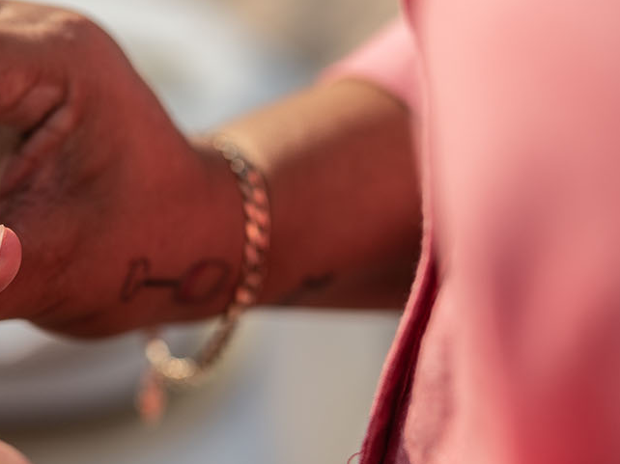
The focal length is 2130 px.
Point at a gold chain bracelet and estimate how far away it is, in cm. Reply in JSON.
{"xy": [231, 314], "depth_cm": 52.8}
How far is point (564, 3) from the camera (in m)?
0.337
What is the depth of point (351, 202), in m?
0.522
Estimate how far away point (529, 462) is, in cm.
34.2
